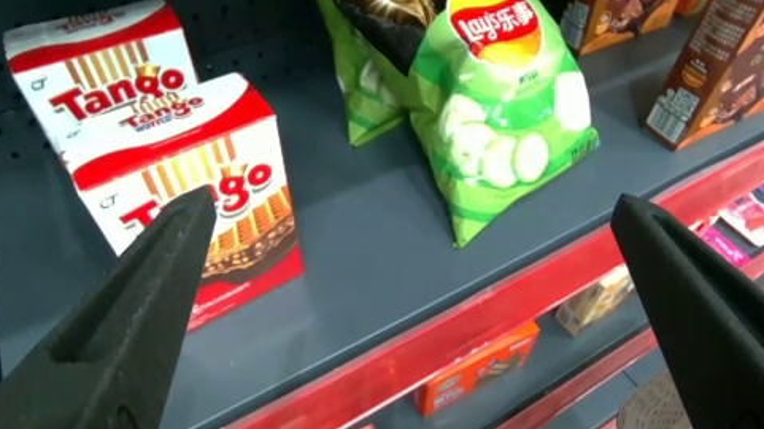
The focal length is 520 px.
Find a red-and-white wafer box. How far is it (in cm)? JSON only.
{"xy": [99, 62], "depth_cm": 31.0}
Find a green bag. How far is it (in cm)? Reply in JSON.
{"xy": [472, 56], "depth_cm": 34.5}
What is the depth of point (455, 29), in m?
0.345
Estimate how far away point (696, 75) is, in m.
0.397
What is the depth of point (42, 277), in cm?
36.8
